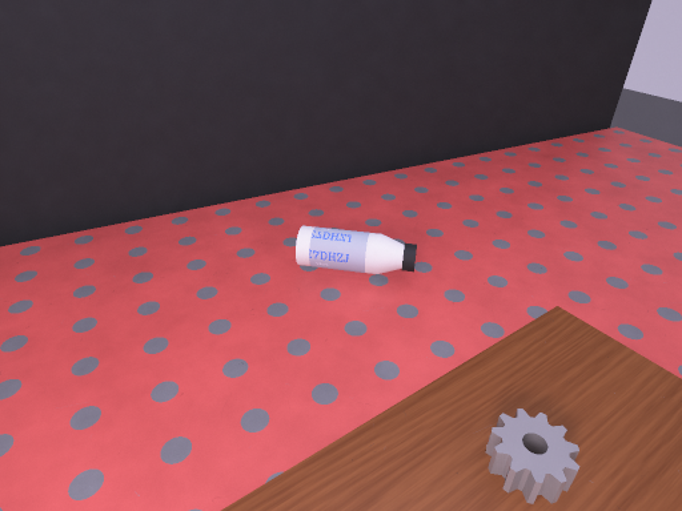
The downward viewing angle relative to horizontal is 33 deg.
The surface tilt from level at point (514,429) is 0 deg.
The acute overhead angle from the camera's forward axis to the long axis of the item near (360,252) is 78 deg.
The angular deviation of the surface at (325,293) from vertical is 90 deg.
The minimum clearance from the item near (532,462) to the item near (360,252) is 18.9 cm.
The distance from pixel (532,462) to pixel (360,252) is 25.3 cm.
